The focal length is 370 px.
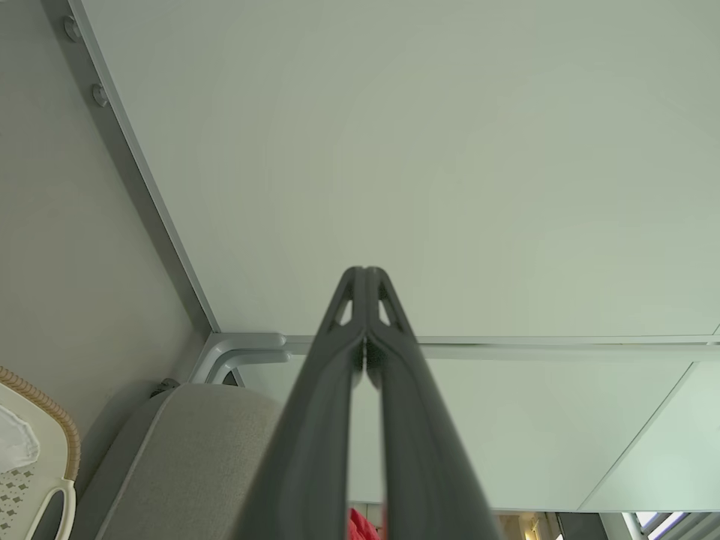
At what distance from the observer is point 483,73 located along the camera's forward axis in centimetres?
54.8

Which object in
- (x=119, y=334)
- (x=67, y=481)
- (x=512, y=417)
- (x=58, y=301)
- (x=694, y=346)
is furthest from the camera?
(x=512, y=417)

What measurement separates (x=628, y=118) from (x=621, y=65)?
0.264 feet

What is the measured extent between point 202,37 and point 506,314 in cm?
76.5

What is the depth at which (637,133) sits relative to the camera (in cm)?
56.8

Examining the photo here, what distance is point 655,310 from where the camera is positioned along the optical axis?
0.766m

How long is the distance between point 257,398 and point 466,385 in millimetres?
541

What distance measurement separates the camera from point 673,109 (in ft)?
1.774

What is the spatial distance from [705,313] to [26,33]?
4.193ft

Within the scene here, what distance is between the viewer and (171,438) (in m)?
0.584

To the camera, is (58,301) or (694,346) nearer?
(58,301)

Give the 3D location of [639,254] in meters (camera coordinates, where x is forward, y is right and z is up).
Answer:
(0.692, 0.528, 0.029)

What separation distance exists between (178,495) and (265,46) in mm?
673

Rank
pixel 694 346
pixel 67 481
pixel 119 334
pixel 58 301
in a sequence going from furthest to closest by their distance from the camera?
pixel 694 346
pixel 119 334
pixel 58 301
pixel 67 481

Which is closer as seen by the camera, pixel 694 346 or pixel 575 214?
pixel 575 214

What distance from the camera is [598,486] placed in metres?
1.186

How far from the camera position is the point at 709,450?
1027mm

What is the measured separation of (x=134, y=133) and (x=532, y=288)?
0.812 meters

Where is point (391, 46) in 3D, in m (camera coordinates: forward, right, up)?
(0.540, 0.045, 0.323)

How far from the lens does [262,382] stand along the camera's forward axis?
0.996 metres

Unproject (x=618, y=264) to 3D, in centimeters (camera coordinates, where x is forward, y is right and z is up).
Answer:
(71.0, 49.9, 1.1)

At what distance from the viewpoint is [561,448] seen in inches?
42.19

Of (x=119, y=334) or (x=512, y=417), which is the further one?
(x=512, y=417)
